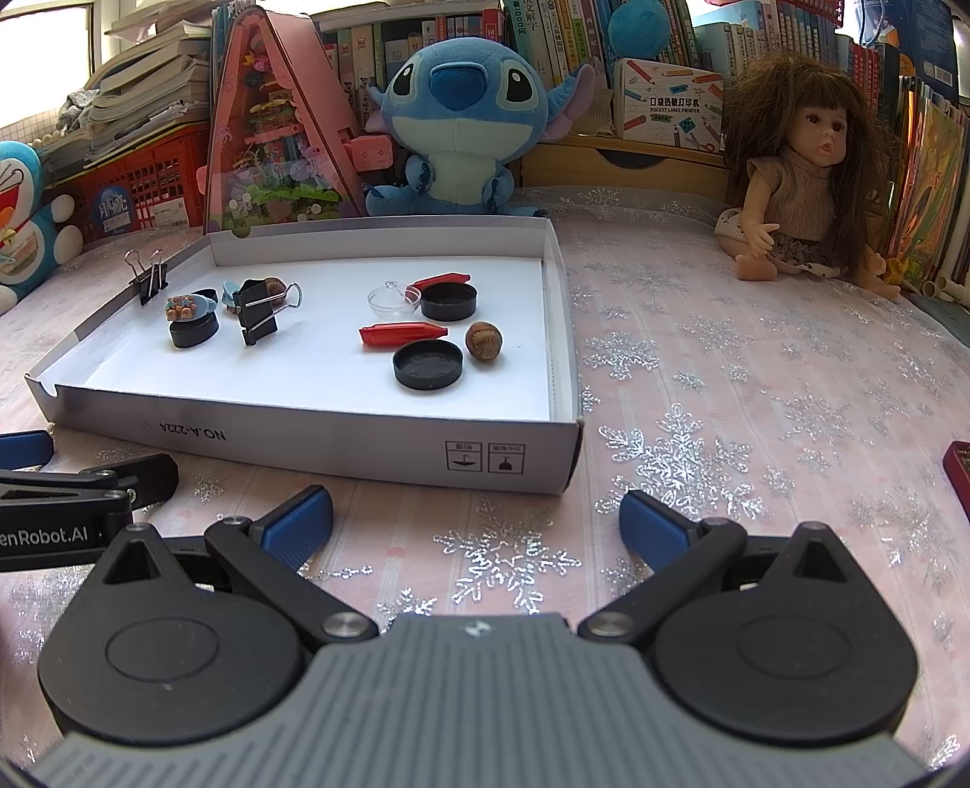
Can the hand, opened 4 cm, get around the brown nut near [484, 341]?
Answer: yes
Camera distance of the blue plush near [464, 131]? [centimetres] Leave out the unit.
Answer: 33.0
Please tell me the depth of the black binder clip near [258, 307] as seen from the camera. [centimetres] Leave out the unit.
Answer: 23.7
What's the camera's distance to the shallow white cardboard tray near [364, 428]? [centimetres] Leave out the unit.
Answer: 14.7
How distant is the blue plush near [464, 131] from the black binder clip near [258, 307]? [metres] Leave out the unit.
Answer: 0.221
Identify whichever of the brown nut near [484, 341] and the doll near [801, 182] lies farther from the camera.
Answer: doll
